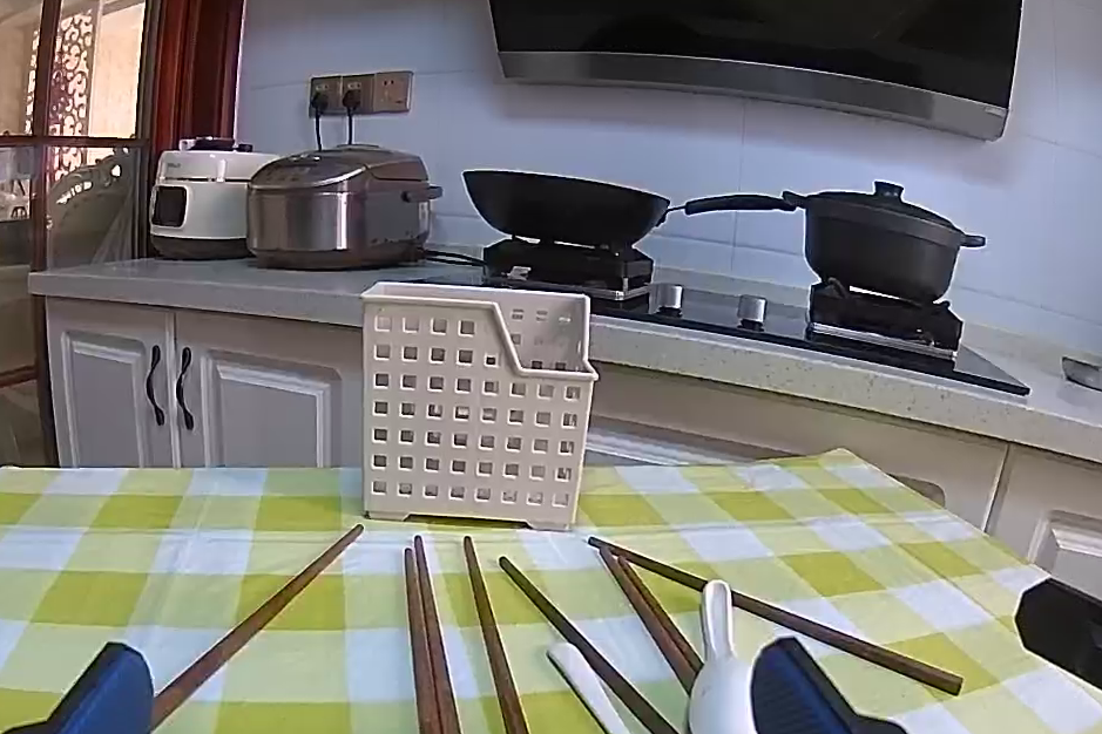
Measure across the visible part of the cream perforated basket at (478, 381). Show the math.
Real size ≈ 14.0 cm
Edge pixels: (365, 398), (589, 412)
Size in pixels = √((589 − 365)² + (412 − 398)²) = 224 px
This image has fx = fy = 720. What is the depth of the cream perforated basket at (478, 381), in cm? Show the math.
Depth = focal length × real size ÷ size in pixels = 720 × 14.0 ÷ 224 = 45.0 cm
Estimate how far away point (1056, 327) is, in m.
0.951
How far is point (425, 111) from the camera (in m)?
1.379
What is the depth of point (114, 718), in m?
0.093
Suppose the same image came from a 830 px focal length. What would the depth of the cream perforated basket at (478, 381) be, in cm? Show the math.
Depth = focal length × real size ÷ size in pixels = 830 × 14.0 ÷ 224 = 51.9 cm
